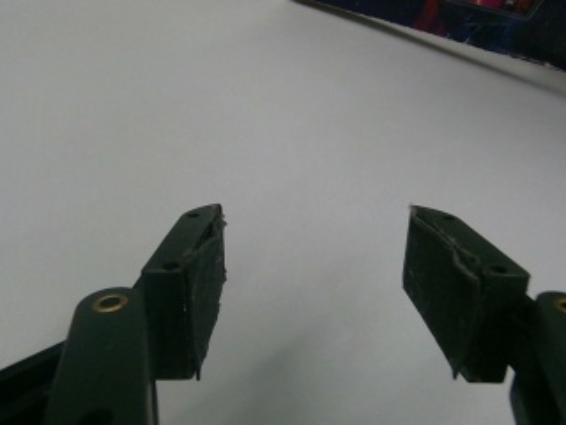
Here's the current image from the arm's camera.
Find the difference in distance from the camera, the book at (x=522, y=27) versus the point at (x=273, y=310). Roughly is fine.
12 cm
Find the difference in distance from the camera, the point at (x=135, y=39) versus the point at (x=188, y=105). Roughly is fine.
4 cm
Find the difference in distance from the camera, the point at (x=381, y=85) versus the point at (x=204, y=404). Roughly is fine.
13 cm
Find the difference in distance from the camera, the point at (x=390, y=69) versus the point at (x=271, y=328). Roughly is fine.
13 cm
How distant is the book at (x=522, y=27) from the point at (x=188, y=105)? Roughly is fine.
23 cm
